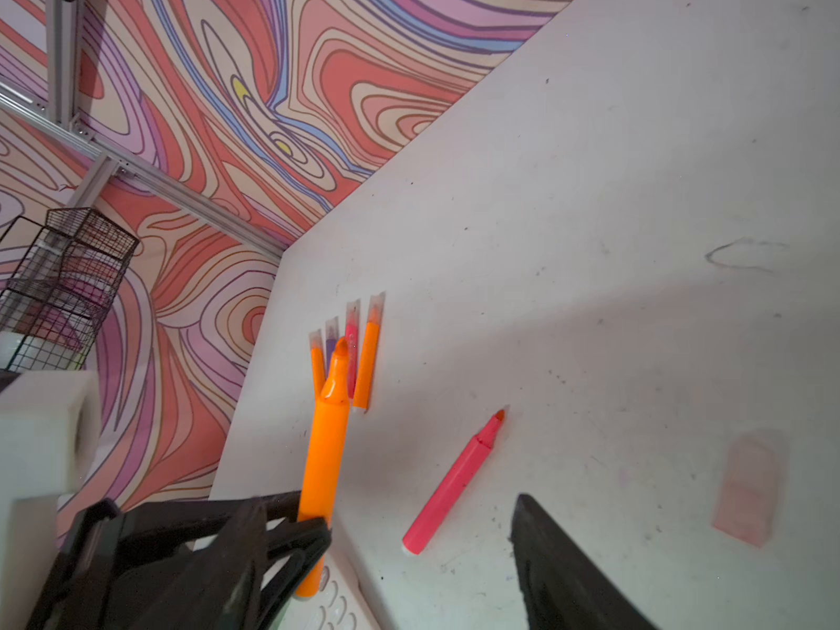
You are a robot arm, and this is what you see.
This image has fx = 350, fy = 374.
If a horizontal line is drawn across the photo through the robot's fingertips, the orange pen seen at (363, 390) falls above it.
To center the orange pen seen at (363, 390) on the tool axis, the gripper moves 1.8 cm to the left and 15.2 cm down.
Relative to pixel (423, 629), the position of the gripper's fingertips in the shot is higher.
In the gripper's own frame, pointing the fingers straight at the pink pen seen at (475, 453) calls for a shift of 6.7 cm to the right and 10.5 cm down.
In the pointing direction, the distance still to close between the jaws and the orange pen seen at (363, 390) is 24.3 cm.
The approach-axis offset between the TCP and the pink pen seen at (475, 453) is 11.6 cm.
